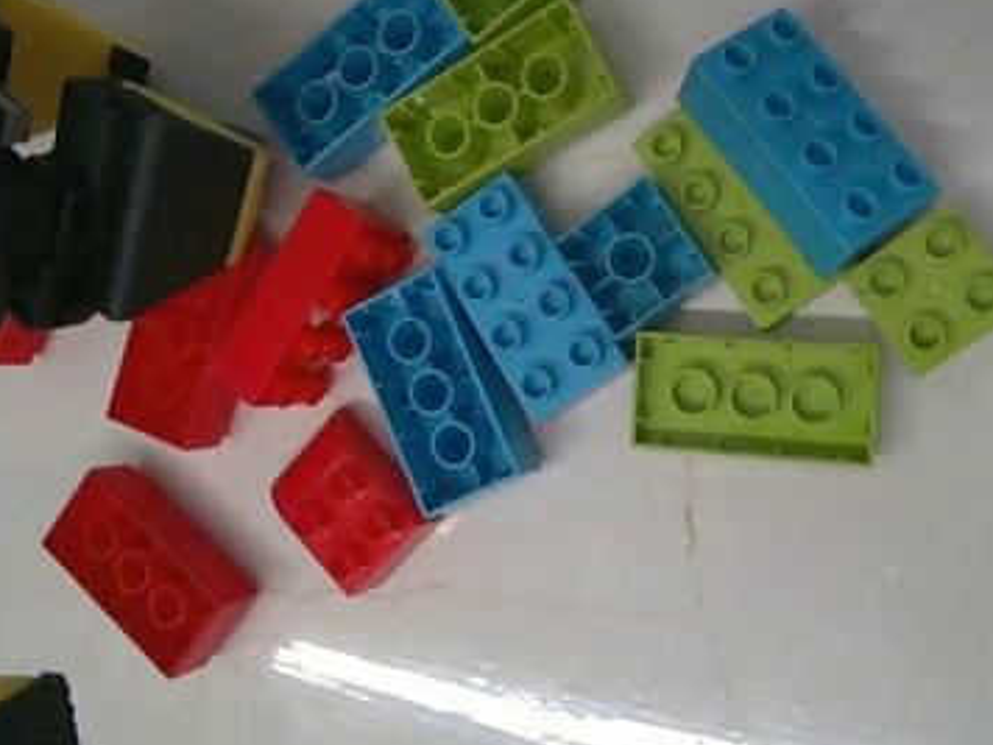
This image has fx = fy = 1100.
If the big blue brick located at (765, 93) were packed so it is in the same image column as the lime green brick located at (531, 90), would that mean pushing it right?
no

If air were blown at the big blue brick located at (765, 93) from the photo's middle outward, which way would the big blue brick located at (765, 93) be pushed, right or left?
right

